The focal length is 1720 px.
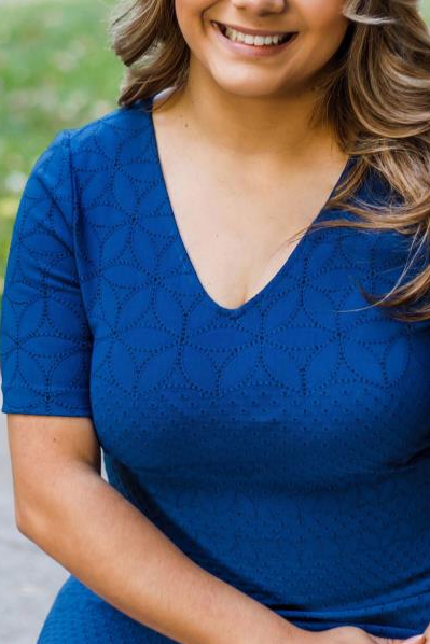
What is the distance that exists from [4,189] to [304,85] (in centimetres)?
380

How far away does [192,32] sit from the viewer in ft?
7.35

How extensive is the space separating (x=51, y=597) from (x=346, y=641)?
1.69m

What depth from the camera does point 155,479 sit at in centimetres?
225

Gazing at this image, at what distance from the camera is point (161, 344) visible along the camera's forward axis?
2.18 m

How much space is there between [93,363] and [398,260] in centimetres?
42

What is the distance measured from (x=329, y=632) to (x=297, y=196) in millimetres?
560

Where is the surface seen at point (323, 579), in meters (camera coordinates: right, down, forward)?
(0.14, 0.33, 2.21)

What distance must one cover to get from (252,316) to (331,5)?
1.34 feet

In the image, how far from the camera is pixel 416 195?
2.17m

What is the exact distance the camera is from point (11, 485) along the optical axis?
168 inches

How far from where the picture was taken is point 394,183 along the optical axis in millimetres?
2188

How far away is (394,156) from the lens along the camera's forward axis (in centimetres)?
223

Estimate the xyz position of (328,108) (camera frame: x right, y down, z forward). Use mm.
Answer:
(151, -286, 2291)

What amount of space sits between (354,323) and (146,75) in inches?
19.6

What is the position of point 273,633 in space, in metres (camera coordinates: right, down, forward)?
(0.07, 0.38, 2.10)

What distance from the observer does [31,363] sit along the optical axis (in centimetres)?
224

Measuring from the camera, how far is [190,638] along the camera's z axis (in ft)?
6.97
